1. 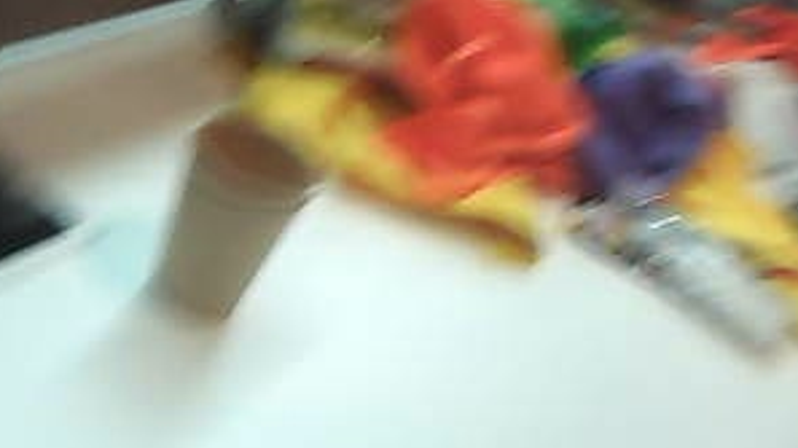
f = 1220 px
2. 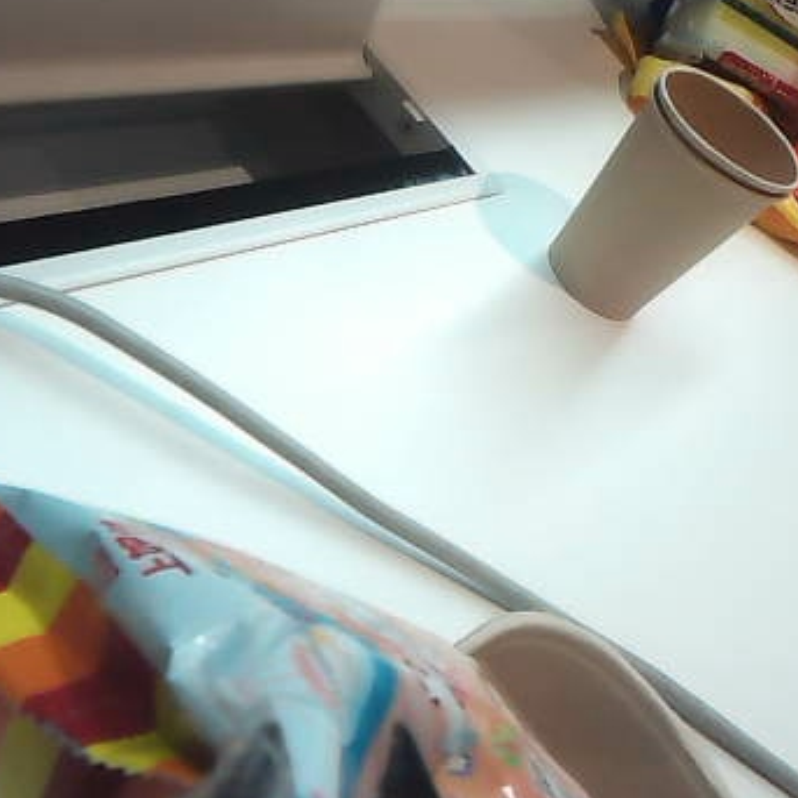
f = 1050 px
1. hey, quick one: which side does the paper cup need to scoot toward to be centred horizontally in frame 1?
right
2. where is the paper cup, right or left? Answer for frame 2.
right
